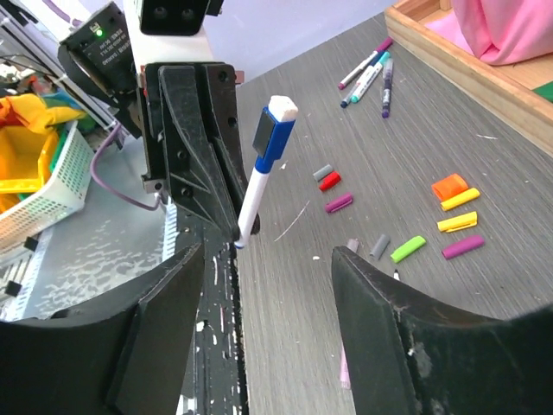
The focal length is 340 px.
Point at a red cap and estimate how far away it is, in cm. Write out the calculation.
Position in the image: (331, 181)
Endpoints: (319, 188), (338, 174)
Size in pixels = sqrt((338 - 319)^2 + (188 - 174)^2) = 24 px
Real size ≈ 3.3 cm
Depth = focal length * real size / size in pixels = 340 * 3.3 / 24 = 46.8 cm
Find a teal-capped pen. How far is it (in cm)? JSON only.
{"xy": [359, 91], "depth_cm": 58.0}
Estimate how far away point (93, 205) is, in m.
0.77
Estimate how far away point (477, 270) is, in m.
0.35
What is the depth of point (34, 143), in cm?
81.7
